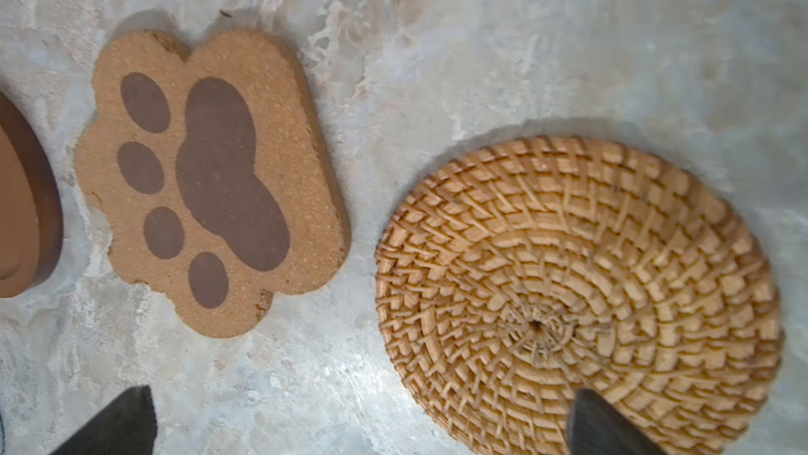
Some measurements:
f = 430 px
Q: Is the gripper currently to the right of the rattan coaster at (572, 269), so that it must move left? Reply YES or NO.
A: NO
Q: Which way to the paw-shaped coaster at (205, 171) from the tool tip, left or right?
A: Left
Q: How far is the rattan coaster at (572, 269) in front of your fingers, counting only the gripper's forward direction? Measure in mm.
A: 35 mm
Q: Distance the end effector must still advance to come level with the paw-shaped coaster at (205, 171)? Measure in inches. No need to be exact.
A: 3 in
